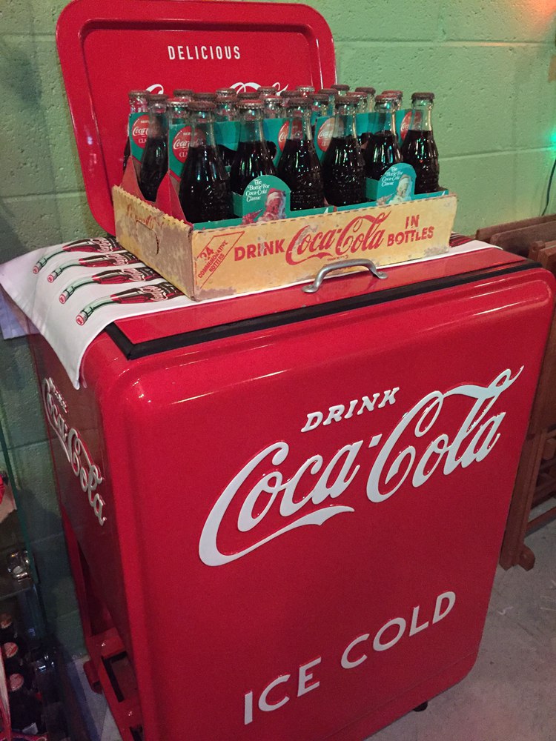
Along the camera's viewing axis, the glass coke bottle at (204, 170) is 4.1 feet out.
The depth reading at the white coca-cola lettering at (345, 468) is 4.2 feet.
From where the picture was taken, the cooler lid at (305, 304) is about 4.0 feet away.
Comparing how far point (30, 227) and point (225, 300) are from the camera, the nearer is point (225, 300).
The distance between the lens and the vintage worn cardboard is 4.1 feet.
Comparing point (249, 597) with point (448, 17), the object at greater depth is point (448, 17).
